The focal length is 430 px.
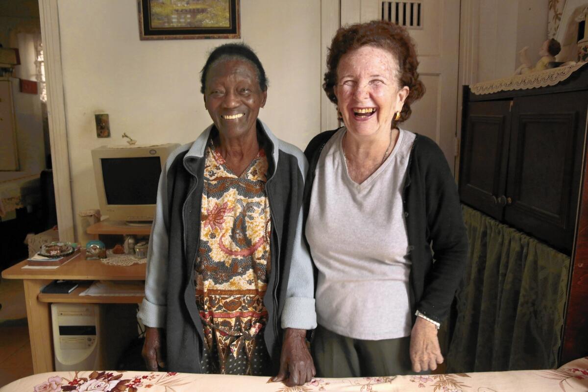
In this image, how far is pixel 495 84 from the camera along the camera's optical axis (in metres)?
1.85

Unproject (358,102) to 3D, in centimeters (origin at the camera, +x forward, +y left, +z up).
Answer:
(108, -16, 23)

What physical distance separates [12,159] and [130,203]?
321cm

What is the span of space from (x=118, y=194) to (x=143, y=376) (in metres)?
1.35

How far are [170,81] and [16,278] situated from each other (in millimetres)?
1247

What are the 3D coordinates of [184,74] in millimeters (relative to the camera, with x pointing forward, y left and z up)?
(2416, 608, 680)

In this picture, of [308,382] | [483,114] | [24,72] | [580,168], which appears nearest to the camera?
[308,382]

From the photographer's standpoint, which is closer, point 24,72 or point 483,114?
point 483,114

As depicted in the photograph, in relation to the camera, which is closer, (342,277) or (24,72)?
(342,277)

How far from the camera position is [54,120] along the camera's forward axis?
2.43m

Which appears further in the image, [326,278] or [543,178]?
[543,178]

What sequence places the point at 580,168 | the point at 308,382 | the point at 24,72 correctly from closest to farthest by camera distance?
the point at 308,382 < the point at 580,168 < the point at 24,72

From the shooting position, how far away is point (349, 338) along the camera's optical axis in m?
1.14

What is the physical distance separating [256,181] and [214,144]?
18 centimetres

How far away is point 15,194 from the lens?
4129 millimetres

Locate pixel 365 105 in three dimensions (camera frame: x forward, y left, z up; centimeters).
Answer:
(108, -18, 23)

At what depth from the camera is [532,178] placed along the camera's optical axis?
1609mm

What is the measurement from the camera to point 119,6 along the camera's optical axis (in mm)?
2354

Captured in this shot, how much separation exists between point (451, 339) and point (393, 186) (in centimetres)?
152

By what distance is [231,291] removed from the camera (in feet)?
3.84

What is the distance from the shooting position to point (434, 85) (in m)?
2.45

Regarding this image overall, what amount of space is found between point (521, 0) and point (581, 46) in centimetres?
74

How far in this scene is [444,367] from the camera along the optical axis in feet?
7.93
